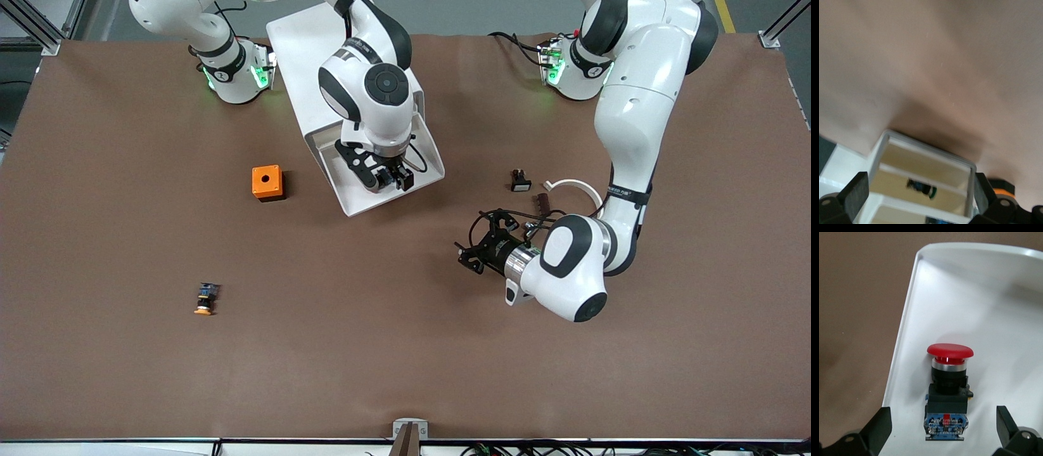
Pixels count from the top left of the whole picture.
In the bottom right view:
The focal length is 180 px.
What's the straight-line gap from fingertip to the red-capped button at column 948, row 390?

2.7 centimeters, roughly.

